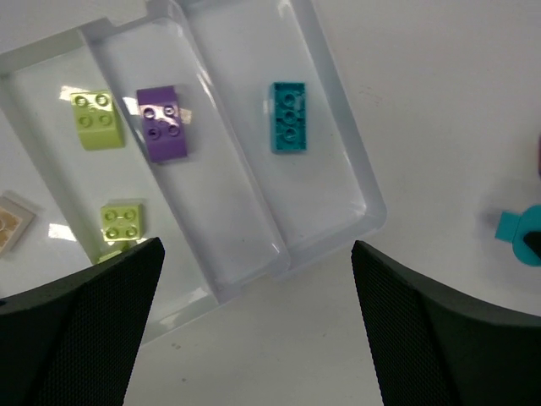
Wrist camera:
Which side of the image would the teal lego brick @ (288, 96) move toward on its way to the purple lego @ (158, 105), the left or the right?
Left
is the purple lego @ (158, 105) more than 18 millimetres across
Yes
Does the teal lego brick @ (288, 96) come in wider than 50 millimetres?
No
